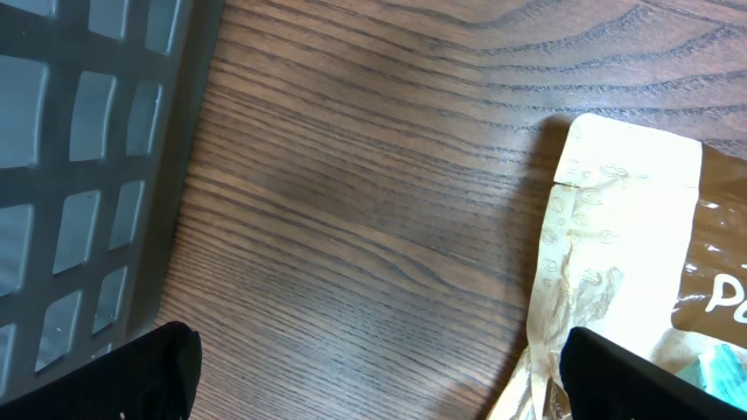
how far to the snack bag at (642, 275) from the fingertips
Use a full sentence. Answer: Right now, the snack bag at (642, 275) is 0.092m from the gripper tips.
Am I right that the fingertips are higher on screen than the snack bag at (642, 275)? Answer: No.
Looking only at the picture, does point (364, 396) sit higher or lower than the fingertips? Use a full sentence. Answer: Point (364, 396) is lower in the picture.
